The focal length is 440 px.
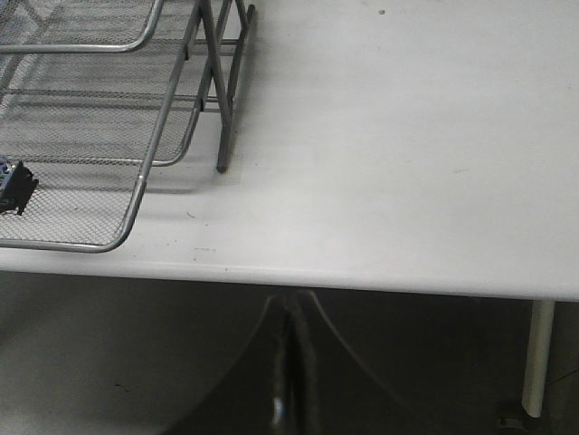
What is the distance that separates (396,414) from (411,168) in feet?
1.347

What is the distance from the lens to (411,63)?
0.535 m

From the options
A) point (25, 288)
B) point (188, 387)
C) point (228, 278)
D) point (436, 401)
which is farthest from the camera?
point (25, 288)

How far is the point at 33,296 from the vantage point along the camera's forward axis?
118.8 cm

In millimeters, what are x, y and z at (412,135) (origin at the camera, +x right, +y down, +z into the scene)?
(133, -76, 476)

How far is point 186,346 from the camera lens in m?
1.084

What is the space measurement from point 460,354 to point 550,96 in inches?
27.34

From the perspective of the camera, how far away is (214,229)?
16.90 inches

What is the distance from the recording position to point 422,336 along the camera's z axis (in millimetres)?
1035

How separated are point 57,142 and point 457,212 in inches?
16.92

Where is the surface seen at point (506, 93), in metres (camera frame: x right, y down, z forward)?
(0.244, -0.126, 0.499)

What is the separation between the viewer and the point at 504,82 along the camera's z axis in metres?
0.509

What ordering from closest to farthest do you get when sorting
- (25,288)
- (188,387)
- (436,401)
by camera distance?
1. (436,401)
2. (188,387)
3. (25,288)

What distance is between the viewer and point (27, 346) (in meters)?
1.122

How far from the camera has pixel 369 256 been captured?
40.4 cm

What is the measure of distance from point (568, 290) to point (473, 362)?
702mm

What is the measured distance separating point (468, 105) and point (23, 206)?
1.447 feet

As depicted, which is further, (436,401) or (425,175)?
(436,401)

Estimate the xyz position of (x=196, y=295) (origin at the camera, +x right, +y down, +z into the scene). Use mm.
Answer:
(-215, 212, 1069)

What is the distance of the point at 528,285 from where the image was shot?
1.252ft

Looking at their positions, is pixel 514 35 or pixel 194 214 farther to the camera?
pixel 514 35

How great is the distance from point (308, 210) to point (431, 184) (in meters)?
0.123
